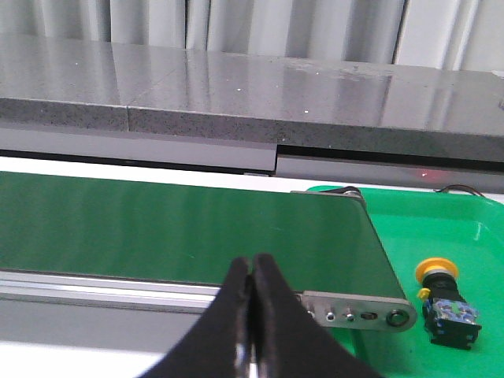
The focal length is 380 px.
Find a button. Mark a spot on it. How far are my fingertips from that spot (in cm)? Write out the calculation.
Where the fingertips would meet: pixel (257, 285), depth ~ 11.7 cm
Button: pixel (443, 298), depth ~ 33.1 cm
Forward = object depth - fingertip depth = 33.1 - 11.7 = 21.4 cm
Right of the fingertips ~ 16.0 cm
Down from the fingertips ~ 6.8 cm
Total distance = sqrt(forward**2 + right**2 + down**2) = sqrt(21.4**2 + 16.0**2 + 6.8**2) = 27.6 cm
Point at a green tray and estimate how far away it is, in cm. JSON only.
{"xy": [472, 237], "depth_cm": 47.8}
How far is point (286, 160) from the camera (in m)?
0.588
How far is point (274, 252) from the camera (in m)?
0.317
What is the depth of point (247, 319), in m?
0.083
